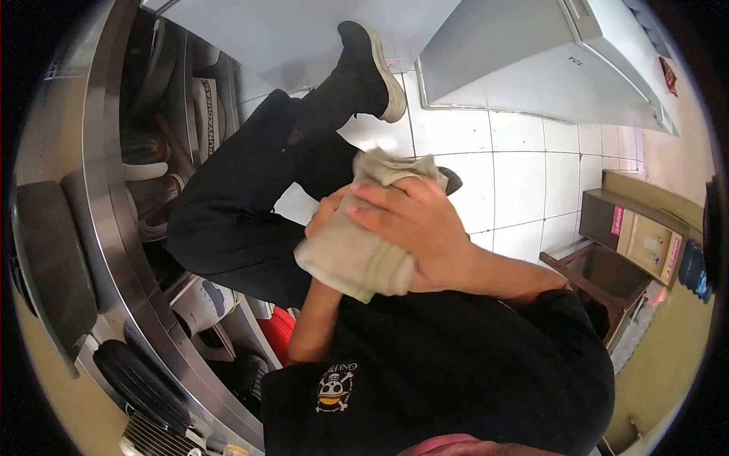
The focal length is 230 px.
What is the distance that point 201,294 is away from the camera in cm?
46.1

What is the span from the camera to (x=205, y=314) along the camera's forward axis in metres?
0.47

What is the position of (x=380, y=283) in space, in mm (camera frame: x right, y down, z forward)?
(14, 39, 187)

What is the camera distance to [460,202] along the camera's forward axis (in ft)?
3.37

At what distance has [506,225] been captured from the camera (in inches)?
41.24

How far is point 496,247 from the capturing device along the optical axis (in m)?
1.07

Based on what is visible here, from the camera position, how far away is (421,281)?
0.707 ft

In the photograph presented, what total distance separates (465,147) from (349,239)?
3.083ft

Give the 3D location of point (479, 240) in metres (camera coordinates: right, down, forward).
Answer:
(0.580, 0.021, 1.071)

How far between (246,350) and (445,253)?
706 millimetres

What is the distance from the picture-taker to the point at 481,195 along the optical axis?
3.322ft

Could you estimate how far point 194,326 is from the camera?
0.42m

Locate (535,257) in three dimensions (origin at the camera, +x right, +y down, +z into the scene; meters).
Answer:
(1.043, 0.130, 1.131)

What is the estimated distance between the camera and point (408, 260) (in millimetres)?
203
